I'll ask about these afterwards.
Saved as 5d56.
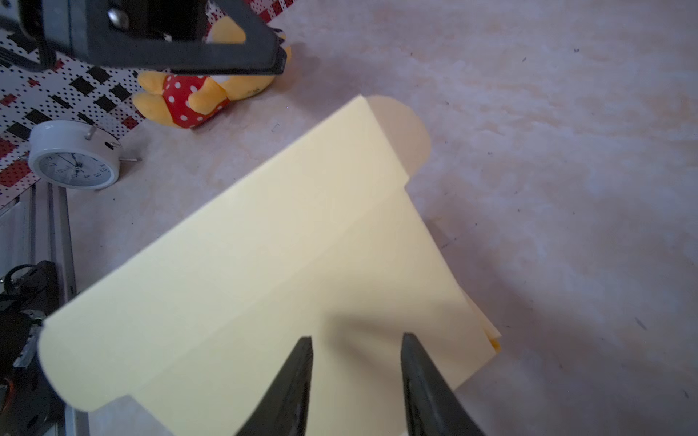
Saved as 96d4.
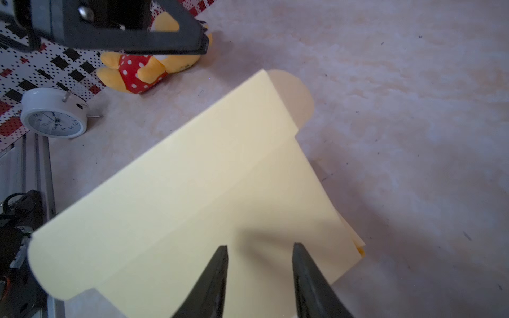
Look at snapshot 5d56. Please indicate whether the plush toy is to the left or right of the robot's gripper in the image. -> Left.
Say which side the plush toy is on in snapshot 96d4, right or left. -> Left.
